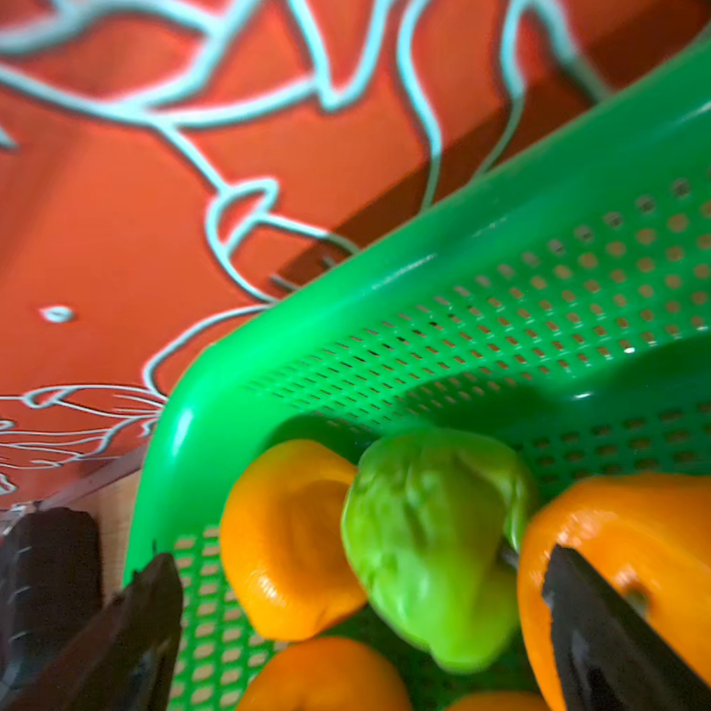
Q: In this wrist-cam shot, is the fruit at column 290, row 576 right of the fingers? True or false?
A: false
Q: In this wrist-cam shot, is the green basket at column 665, row 302 right of the fingers? True or false?
A: true
Q: I'd like the distance from the camera to the green basket at column 665, row 302. Give it in meters.
A: 0.148
Q: To have my jaws aim straight at the green basket at column 665, row 302, which way in my camera view: up or down?
A: up
Q: What depth would a depth sensor at the camera report for the fruit at column 290, row 576? Give it in meters.
A: 0.182
